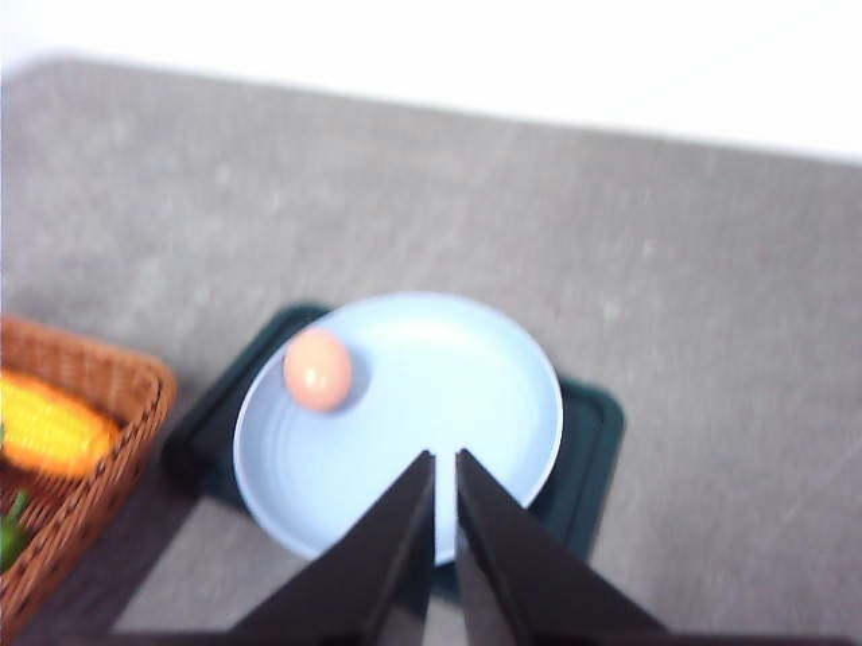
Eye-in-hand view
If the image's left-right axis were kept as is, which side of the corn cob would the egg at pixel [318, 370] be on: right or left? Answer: right
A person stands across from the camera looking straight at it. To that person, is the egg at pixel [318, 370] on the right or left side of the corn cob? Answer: left
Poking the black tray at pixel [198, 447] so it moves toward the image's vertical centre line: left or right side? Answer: left
